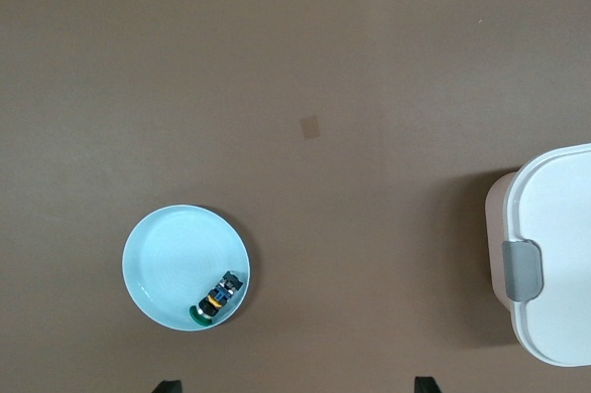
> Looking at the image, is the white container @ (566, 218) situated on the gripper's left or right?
That's right.
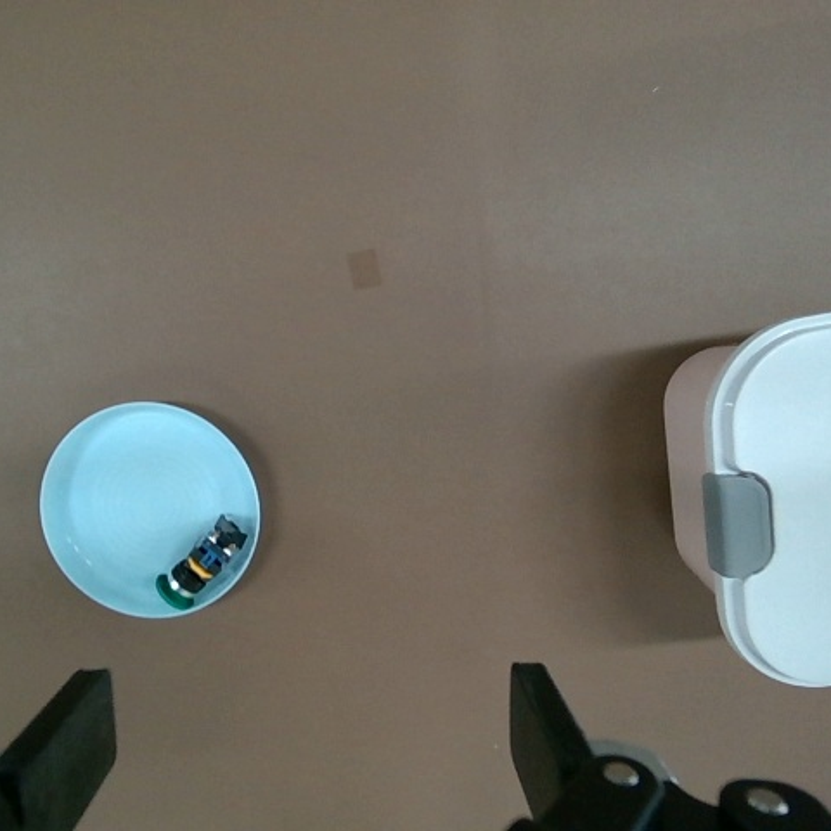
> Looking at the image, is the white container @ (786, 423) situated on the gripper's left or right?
That's right.
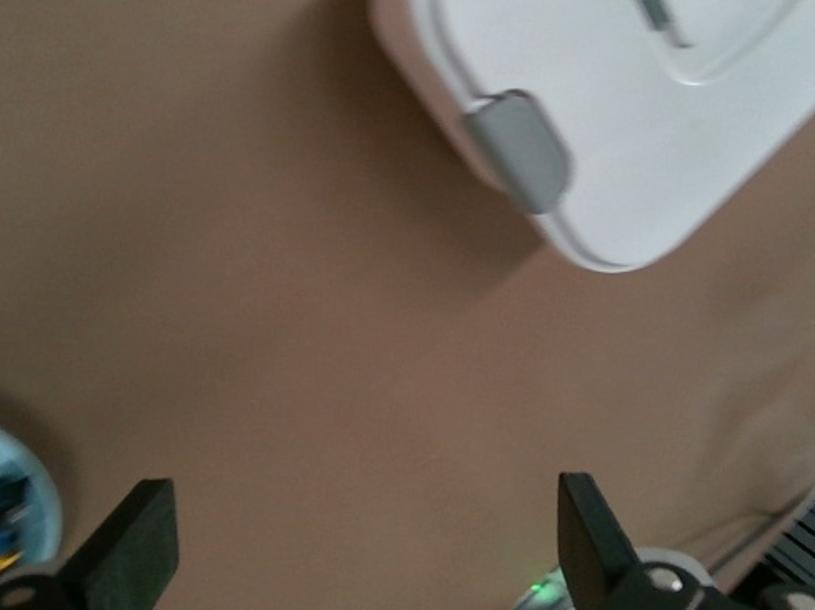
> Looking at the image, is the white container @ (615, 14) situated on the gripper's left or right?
That's right.
